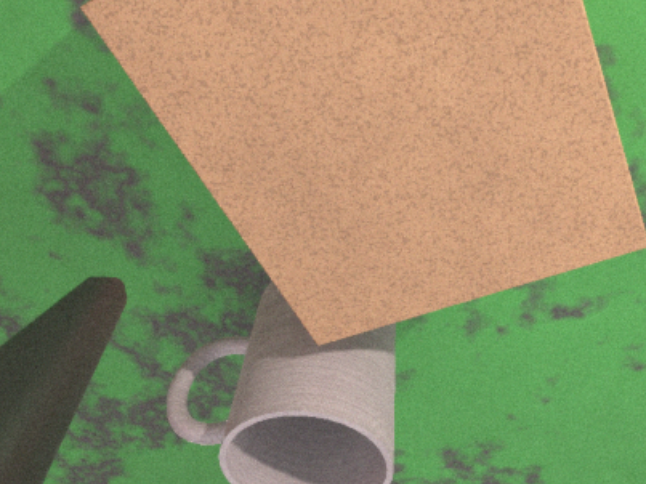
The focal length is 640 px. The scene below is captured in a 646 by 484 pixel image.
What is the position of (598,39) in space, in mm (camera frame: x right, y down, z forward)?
(116, -85, 261)

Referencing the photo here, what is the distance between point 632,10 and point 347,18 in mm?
135

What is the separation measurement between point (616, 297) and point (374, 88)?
21.4cm

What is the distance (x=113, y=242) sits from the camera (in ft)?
1.167

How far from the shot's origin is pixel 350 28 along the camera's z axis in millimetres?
196

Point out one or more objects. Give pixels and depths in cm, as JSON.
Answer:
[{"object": "box", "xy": [387, 79], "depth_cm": 20.5}, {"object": "mug", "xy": [305, 385], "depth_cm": 28.3}]

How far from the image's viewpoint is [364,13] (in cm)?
19.3

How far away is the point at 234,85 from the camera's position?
0.212 m

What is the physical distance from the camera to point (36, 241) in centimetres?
36.1

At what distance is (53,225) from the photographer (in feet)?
1.156

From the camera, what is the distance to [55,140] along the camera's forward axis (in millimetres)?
320

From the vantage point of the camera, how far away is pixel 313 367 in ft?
0.956

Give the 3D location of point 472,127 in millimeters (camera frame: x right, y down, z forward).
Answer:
(50, -39, 212)
